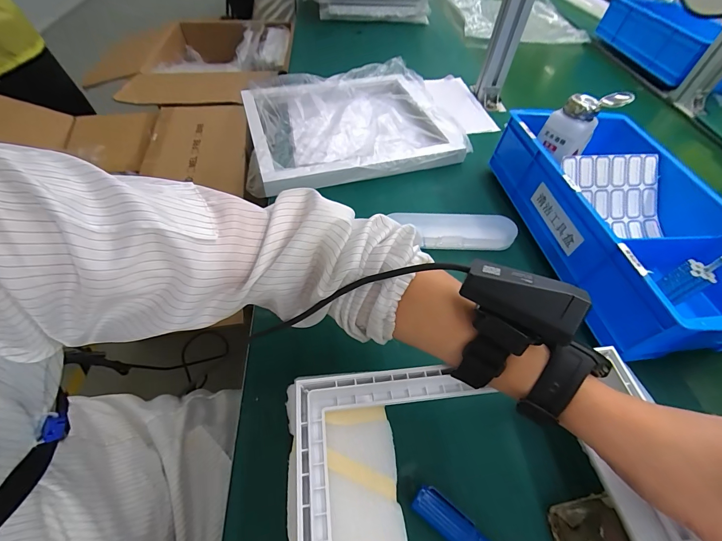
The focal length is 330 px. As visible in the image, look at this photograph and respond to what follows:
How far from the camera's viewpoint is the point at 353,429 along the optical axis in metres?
0.268

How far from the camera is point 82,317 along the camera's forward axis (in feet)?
0.646

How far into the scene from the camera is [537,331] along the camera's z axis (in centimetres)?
19.9

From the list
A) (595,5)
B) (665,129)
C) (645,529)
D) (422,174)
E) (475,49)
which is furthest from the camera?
(595,5)

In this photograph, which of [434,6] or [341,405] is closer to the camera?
[341,405]

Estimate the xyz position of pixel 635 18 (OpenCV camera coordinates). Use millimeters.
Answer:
(628, -577, 758)

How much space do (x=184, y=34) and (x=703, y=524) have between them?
1.813m

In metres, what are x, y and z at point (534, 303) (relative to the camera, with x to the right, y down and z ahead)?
(0.102, 0.020, 0.195)

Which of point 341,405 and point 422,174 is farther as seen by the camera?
point 422,174

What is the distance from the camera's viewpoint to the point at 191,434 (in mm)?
427

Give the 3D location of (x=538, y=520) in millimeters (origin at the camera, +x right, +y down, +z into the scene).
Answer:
(142, 200, 264)

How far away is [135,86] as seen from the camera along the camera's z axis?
1.032m

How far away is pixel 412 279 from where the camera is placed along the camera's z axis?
0.800ft

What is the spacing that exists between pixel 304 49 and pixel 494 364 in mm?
1110

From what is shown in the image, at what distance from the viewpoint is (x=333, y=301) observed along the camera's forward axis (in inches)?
10.03

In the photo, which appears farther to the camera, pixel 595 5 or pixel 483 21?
pixel 595 5

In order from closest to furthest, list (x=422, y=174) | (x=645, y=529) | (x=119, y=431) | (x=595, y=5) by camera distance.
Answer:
(x=645, y=529), (x=119, y=431), (x=422, y=174), (x=595, y=5)

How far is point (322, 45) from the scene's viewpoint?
3.282 ft

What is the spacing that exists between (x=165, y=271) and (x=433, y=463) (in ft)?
0.861

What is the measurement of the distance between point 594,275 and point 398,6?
955 mm

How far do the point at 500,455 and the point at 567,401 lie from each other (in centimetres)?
11.7

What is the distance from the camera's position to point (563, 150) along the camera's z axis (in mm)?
437

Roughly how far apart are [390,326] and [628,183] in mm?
411
